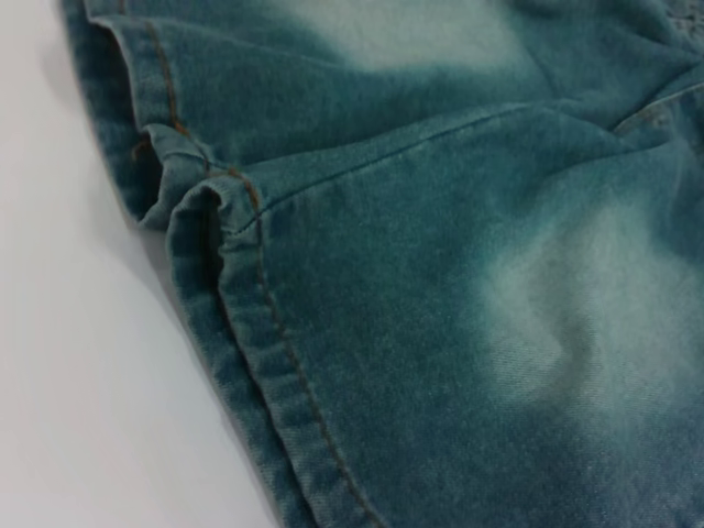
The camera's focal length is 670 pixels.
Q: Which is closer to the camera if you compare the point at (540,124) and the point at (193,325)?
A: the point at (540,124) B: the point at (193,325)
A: B
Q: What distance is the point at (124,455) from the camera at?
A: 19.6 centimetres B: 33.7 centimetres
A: A
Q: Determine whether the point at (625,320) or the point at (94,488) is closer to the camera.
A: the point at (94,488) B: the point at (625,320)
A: A
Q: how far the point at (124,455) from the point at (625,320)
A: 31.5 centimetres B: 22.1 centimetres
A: B
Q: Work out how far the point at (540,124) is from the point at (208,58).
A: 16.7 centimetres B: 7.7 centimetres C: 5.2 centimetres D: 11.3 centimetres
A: A
